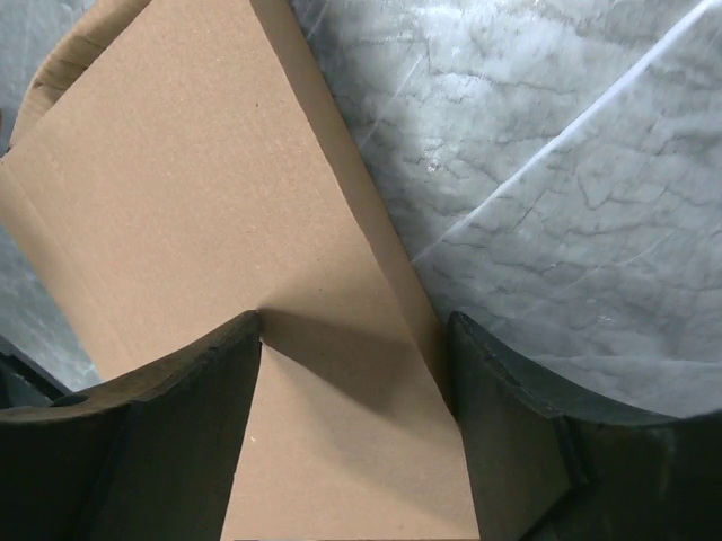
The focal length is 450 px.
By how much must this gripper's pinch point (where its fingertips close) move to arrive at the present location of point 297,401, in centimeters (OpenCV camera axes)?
(-2.0, 2.9, 0.7)

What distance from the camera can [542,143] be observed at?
0.387ft

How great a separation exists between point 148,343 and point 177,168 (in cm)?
8.1

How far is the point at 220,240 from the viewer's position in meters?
0.141

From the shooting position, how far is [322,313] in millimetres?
136

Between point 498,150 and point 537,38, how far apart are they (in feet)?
0.094

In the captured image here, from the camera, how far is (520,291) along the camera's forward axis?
137mm

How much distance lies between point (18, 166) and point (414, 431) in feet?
0.588

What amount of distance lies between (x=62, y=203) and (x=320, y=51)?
0.116 meters

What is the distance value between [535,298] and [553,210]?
0.028 meters

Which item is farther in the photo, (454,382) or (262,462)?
(262,462)

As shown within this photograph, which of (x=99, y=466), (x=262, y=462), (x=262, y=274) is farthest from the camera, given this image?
(x=262, y=462)

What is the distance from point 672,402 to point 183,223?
0.527 feet

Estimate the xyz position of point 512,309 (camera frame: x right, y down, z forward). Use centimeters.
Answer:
(4.5, 1.3, 14.0)

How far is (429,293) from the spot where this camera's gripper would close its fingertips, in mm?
28

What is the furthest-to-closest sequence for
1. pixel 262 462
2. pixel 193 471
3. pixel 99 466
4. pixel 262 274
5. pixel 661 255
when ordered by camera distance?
pixel 262 462 → pixel 262 274 → pixel 661 255 → pixel 193 471 → pixel 99 466

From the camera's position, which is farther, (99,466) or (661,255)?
(661,255)

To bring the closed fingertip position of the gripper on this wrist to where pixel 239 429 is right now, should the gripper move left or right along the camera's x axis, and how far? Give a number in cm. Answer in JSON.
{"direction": "left", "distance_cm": 3.1}

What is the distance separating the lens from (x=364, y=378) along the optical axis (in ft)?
0.457

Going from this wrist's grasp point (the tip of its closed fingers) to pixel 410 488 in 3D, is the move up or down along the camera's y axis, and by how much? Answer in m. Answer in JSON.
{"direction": "down", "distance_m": 0.056}

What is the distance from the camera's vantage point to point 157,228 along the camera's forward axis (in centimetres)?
15.1

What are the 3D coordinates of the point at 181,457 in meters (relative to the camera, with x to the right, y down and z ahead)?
(-0.036, 0.036, 0.085)

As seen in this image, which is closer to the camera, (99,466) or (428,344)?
(99,466)

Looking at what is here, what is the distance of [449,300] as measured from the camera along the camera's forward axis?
0.492ft

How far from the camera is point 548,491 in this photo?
64 mm

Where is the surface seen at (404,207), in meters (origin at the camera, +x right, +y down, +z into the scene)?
(0.011, -0.019, 0.144)

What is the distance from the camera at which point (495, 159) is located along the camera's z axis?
125 millimetres
